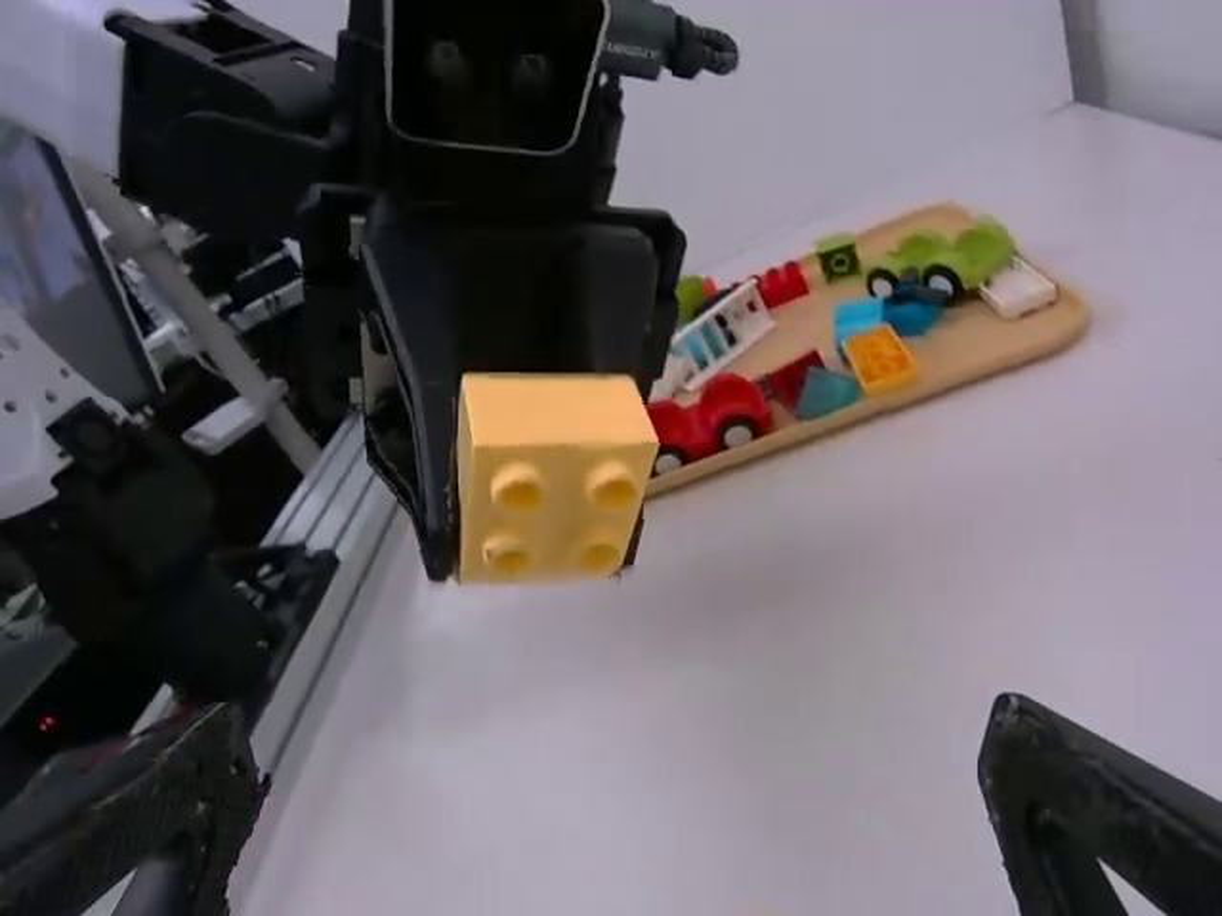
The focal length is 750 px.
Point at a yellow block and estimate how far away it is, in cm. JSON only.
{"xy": [552, 478], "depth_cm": 12.4}
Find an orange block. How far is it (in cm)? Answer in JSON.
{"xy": [883, 359], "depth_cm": 44.9}
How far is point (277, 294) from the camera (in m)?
1.865
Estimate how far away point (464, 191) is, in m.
0.182
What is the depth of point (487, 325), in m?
0.185
